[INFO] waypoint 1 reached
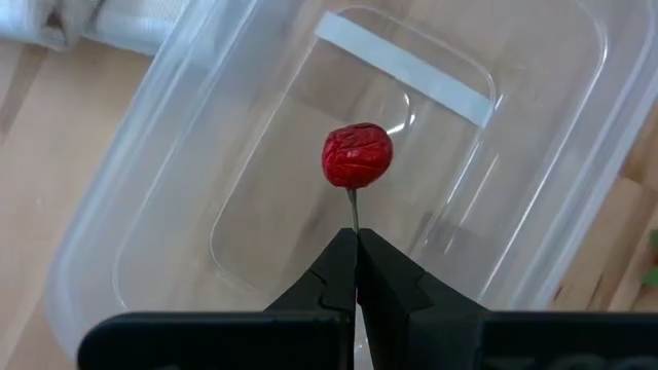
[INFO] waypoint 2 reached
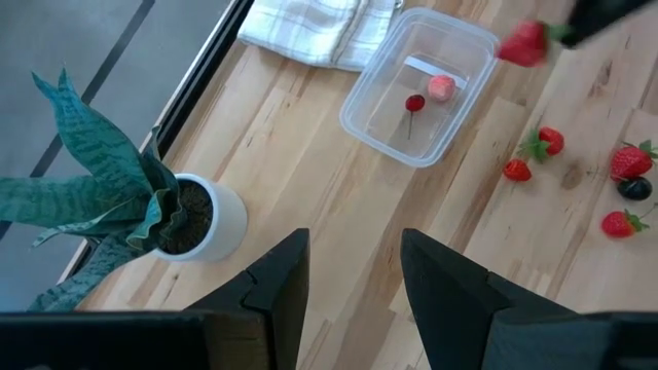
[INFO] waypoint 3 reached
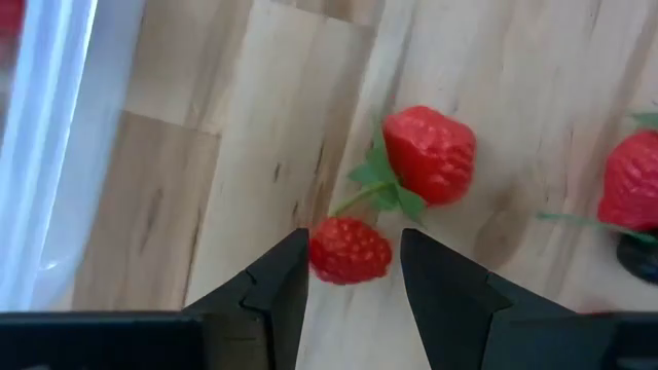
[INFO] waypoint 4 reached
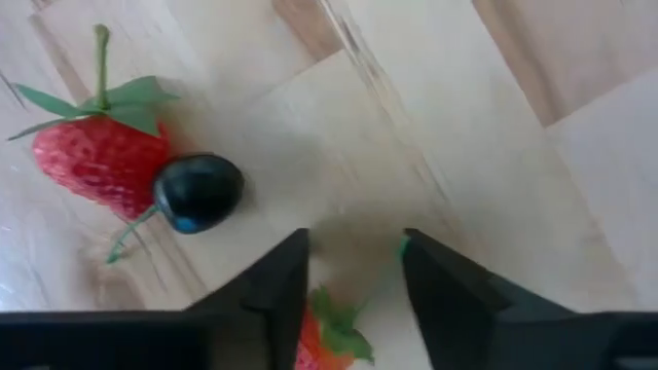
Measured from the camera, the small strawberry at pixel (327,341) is 4.2 in away.
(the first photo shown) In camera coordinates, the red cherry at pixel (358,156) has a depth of 4.0 in.
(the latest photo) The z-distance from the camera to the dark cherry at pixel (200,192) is 3.6 in.
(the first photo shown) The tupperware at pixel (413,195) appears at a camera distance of 5.6 in.
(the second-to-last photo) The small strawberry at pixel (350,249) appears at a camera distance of 4.4 in.
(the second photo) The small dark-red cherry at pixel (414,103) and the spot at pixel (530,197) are 6.7 in apart.
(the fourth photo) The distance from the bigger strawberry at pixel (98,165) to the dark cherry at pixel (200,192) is 1.1 in.
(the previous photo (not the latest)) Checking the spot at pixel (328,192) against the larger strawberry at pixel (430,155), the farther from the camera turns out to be the spot at pixel (328,192).
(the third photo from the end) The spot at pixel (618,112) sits 14.5 in from the camera.
